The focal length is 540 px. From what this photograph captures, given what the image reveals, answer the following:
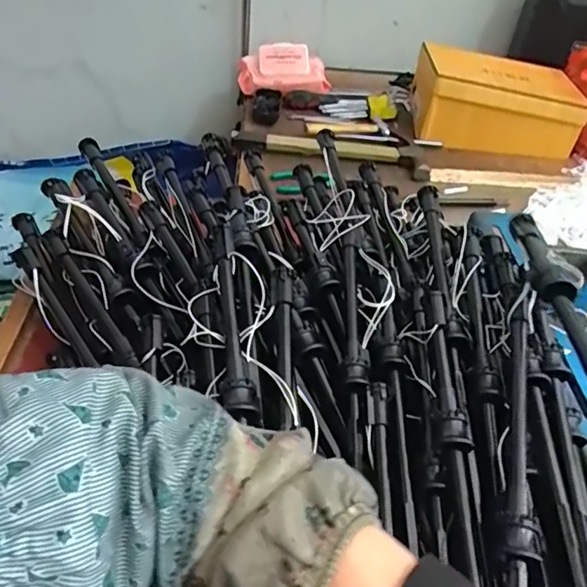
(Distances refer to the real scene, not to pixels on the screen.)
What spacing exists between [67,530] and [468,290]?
38.4 cm

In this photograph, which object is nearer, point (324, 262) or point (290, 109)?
point (324, 262)

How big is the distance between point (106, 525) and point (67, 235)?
41.3cm

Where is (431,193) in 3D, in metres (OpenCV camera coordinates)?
(0.142, -0.102, 0.558)

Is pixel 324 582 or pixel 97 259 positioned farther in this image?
pixel 97 259

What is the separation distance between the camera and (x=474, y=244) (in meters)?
0.502

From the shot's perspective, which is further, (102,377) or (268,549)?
(102,377)

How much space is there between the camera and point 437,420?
1.283ft

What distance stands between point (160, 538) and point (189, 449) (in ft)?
0.123

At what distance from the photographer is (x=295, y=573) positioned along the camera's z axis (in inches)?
8.31

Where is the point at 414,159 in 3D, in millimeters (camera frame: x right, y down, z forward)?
(200, -222, 902)

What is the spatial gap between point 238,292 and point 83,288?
15.2 centimetres

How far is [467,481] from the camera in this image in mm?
377

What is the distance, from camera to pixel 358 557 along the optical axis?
0.217 meters

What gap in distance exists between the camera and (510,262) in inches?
19.32

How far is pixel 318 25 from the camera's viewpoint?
115.4 centimetres

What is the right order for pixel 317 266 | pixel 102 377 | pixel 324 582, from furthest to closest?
pixel 317 266 → pixel 102 377 → pixel 324 582

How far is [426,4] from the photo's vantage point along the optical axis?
3.795 ft

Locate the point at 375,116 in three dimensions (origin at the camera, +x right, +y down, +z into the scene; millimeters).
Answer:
(152, -328, 1006)

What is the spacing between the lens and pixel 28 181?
4.528ft

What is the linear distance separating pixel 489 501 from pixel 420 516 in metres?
0.049

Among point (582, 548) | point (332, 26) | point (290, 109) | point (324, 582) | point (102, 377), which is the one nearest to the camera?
point (324, 582)
